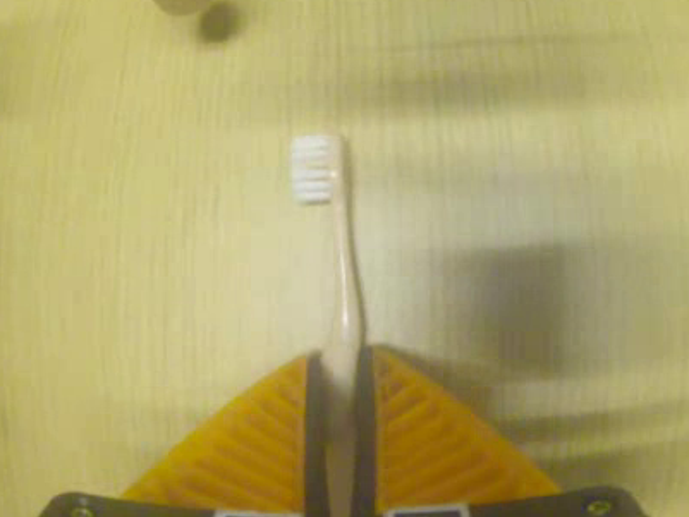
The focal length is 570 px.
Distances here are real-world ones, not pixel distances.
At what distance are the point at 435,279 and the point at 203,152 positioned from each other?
84mm

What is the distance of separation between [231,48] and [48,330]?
12.8 centimetres

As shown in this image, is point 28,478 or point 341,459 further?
point 28,478

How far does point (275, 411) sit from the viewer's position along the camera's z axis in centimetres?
12.7

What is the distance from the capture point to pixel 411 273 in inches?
6.13

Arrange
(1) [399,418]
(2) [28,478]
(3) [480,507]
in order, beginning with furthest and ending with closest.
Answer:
(2) [28,478] > (1) [399,418] > (3) [480,507]

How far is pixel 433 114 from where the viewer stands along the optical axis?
6.16 inches

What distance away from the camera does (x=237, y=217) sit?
0.165 meters

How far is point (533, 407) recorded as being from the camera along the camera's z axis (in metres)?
0.148

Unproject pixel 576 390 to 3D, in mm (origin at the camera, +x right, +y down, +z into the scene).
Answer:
(65, 46, 146)

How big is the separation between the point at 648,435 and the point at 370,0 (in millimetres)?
180

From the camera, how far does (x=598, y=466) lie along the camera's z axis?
5.67 inches

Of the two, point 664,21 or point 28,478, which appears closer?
point 664,21

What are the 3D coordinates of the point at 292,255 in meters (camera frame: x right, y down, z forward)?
(-0.015, -0.001, 0.161)

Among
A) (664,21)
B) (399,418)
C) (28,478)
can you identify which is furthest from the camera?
(28,478)

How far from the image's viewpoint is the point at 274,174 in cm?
16.4

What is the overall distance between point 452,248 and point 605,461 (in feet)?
0.294

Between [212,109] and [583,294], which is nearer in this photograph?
[583,294]

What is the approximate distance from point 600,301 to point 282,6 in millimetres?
147

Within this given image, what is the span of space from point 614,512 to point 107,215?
0.553 ft

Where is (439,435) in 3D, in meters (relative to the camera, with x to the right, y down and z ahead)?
(0.020, 0.045, 0.115)

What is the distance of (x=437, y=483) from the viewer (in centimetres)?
9.8

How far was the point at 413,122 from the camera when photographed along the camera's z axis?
15.7cm
